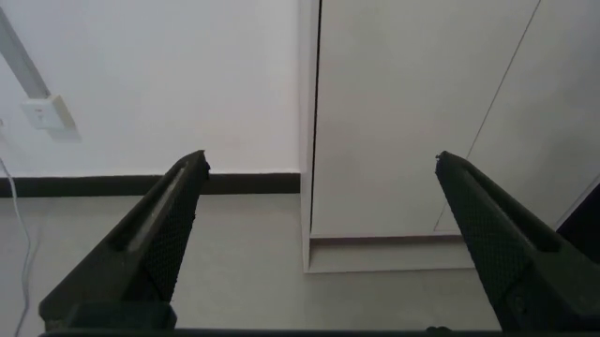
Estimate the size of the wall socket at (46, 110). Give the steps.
Actual size ≈ 7.0 cm
Opposite edges: (45, 98), (49, 129)
Size in the image = √((49 − 45)² + (129 − 98)²) = 31 px
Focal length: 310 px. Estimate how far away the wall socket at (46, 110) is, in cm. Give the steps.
Distance = focal length × actual size ÷ size in the image = 310 × 7.0 ÷ 31 = 70.0 cm
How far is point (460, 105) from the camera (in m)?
0.408
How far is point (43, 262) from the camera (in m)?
0.684
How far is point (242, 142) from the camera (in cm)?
73.2
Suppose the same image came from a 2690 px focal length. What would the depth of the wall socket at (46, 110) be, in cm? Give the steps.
Distance = focal length × actual size ÷ size in the image = 2690 × 7.0 ÷ 31 = 607.4 cm
